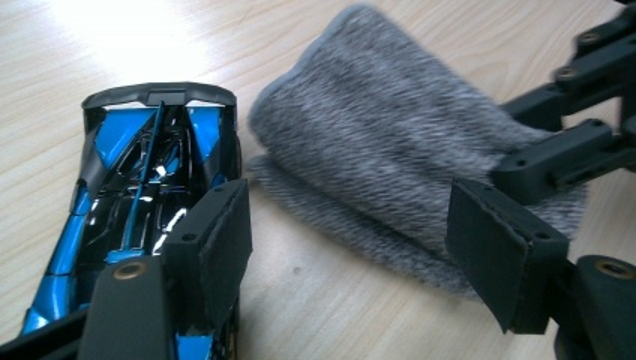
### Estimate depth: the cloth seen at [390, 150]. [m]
0.136

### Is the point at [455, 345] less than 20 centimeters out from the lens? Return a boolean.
True

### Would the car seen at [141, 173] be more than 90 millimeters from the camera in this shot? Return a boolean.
True

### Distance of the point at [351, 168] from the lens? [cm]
13.6

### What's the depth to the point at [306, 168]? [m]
0.147

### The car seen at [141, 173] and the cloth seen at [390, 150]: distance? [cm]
10.2

